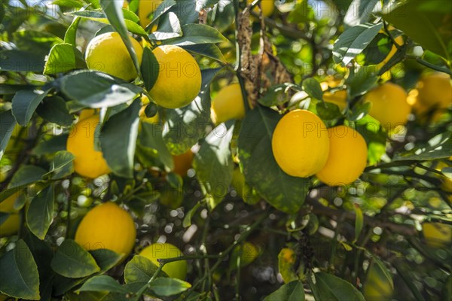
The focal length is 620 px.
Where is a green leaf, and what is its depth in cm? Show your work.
Position in the image: (267, 163)
Edge pixels: (247, 114), (289, 212)
Apparent size = √((289 - 247)² + (212 - 114)²) = 107 px
Physical size ≈ 11.6 cm
Depth = focal length · physical size / apparent size = 620 · 11.6 / 107 = 67.2 cm
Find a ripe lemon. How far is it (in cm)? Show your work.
Position in the image: (300, 144)
Edge pixels: (298, 110), (302, 177)
Apparent size = √((302 - 298)² + (177 - 110)²) = 67 px
Physical size ≈ 6.8 cm
Depth = focal length · physical size / apparent size = 620 · 6.8 / 67 = 62.9 cm
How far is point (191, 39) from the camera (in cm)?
56.1
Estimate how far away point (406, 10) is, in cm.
52.7
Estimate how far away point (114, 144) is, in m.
0.47
